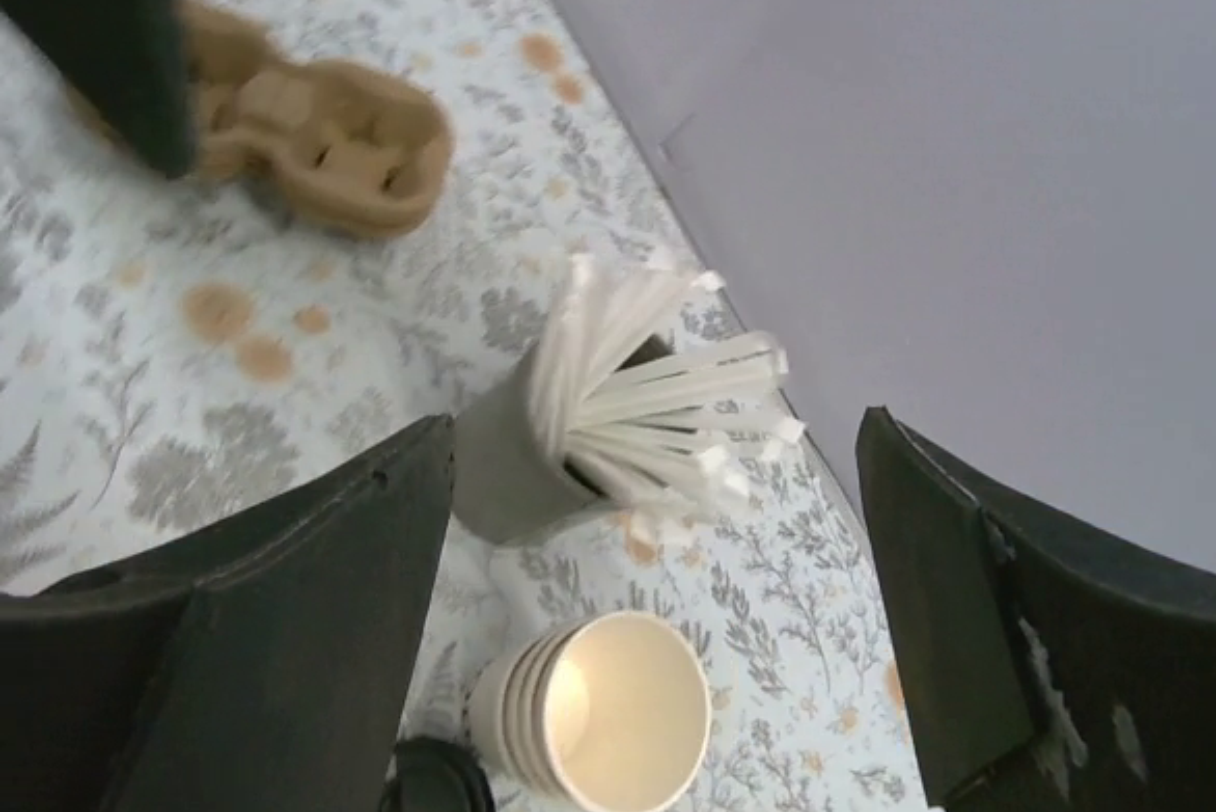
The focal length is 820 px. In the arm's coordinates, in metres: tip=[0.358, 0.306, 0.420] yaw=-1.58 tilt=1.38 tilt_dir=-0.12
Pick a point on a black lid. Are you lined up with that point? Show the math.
Black lid: at (440, 781)
Where the gripper would land if lowered vertically: (324, 645)
Gap right in the image ≈ 0.073 m
Gap up in the image ≈ -0.068 m
Image right, in the arm's axes = (cos(yaw), sin(yaw)) = (cos(-1.58), sin(-1.58)) = (-0.009, -1.000)
Image up, in the arm's axes = (-sin(yaw), cos(yaw)) = (1.000, -0.009)
Move = gap right · image right + gap up · image up = 0.073 · (-0.009, -1.000) + (-0.068) · (1.000, -0.009) = (-0.069, -0.072) m
Goal = tip + move = (0.358, 0.306) + (-0.069, -0.072) = (0.289, 0.234) m
Distance to move = √((-0.069)² + (-0.072)²) = 0.100 m
Lined up (within 0.02 m)? 0.100 ≥ 0.02, so no
